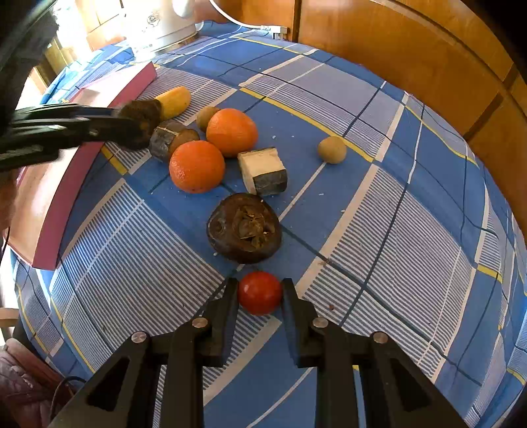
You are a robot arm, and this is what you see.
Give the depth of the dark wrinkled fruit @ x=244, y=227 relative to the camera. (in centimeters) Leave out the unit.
11.8
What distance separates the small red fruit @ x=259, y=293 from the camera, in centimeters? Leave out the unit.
10.6
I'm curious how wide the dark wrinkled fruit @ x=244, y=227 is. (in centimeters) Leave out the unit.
4.6
